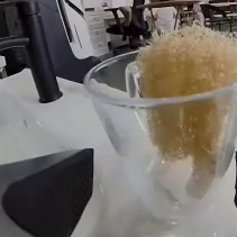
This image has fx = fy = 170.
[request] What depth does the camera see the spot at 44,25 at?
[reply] Approx. 1.27m.
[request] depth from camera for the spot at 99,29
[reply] Approx. 2.55m.
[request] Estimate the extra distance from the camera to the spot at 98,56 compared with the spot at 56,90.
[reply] Approx. 2.38m.
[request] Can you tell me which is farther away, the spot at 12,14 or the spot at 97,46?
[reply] The spot at 97,46.
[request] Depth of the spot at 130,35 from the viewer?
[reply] Approx. 2.23m.
